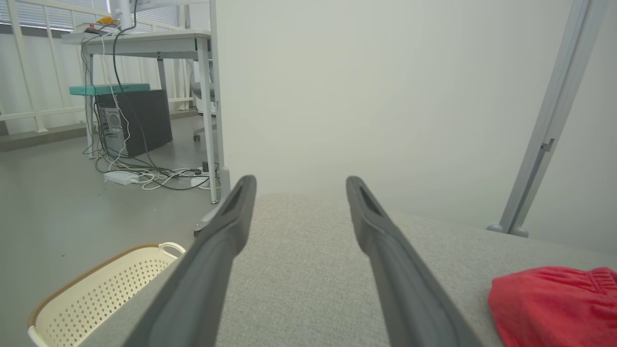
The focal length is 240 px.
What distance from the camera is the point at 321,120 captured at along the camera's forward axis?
757 mm

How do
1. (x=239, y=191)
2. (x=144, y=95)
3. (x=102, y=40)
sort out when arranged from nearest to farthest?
(x=239, y=191), (x=102, y=40), (x=144, y=95)

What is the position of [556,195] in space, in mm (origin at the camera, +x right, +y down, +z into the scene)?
(660, 74, 597)

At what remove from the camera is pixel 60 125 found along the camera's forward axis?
6.672ft

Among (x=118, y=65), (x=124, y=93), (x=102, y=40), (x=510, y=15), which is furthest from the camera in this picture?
(x=118, y=65)

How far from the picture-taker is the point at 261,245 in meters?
0.35

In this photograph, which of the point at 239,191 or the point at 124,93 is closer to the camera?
the point at 239,191

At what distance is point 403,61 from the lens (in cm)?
62.4

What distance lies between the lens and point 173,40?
102.2 centimetres

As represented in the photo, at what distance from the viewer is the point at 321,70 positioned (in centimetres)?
70.9

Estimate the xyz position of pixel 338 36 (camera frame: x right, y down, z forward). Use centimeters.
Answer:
(8.3, -37.6, 66.2)

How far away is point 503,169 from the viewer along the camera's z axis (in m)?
0.62

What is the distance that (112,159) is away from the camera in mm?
1627

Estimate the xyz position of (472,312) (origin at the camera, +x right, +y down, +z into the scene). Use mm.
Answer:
(179, 159, 250)

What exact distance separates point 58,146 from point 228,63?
2.13 meters

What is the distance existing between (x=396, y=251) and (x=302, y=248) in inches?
11.81

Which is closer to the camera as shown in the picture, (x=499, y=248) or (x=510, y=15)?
(x=499, y=248)

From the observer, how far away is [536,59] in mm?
522

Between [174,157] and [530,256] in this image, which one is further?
[174,157]

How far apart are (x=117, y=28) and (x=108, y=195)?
864 mm

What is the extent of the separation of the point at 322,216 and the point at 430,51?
20.04 inches

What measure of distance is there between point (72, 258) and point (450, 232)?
1152 mm

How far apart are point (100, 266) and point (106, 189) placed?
2.937 ft
